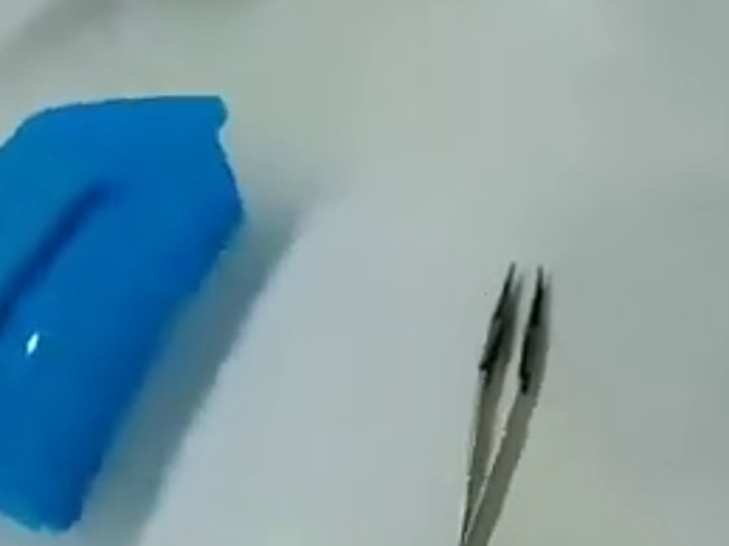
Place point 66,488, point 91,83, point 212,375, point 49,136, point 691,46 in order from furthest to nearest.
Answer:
point 91,83, point 691,46, point 49,136, point 212,375, point 66,488

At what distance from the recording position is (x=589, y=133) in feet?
0.84

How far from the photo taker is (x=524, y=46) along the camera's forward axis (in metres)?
0.32

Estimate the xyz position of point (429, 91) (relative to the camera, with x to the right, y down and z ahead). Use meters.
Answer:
(0.032, -0.094, 0.296)

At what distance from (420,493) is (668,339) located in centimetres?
9.7

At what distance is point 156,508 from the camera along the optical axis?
6.74 inches

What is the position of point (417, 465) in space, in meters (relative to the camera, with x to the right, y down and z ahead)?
(0.015, 0.056, 0.167)

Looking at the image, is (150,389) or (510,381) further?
(150,389)

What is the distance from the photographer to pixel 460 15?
1.171 ft

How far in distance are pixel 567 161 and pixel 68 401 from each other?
0.21 m

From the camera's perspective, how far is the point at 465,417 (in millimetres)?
175

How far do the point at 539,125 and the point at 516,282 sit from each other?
3.86 inches

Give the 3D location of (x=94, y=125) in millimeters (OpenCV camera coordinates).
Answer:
(-127, -72, 253)

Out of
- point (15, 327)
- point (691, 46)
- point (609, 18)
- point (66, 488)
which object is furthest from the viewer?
point (609, 18)

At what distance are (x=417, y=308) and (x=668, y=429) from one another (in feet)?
0.30

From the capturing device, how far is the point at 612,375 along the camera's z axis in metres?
0.17

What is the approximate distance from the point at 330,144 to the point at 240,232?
6.3 centimetres

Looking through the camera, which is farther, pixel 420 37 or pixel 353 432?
pixel 420 37

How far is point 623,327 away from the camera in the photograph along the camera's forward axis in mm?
186

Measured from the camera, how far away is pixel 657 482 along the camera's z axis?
0.489 ft

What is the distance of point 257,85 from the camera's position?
33.1 cm

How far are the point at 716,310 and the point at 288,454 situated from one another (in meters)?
0.15

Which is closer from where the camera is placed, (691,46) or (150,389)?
(150,389)
